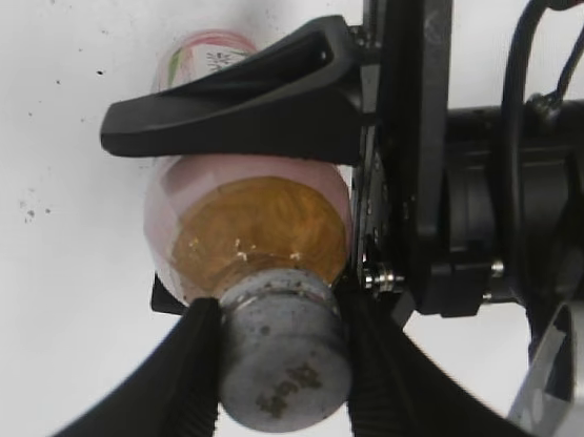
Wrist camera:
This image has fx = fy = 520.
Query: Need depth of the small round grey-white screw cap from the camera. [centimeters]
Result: 10.2 cm
